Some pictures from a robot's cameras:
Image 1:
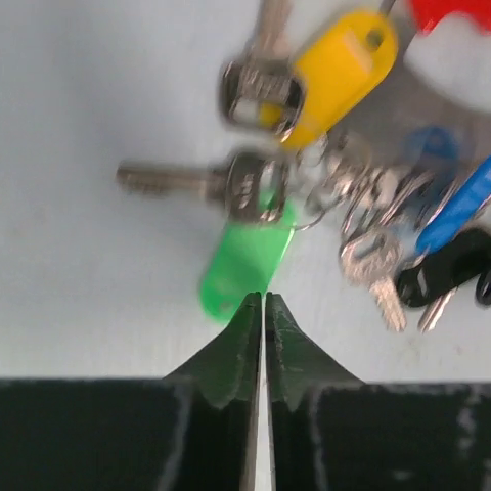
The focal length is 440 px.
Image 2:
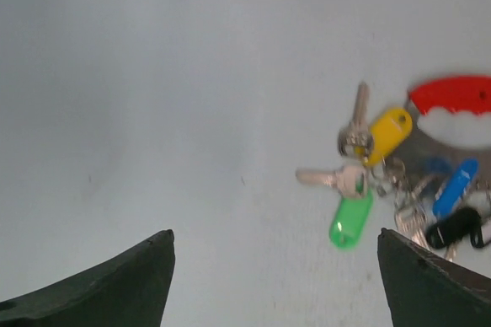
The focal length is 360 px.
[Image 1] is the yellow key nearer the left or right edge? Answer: right
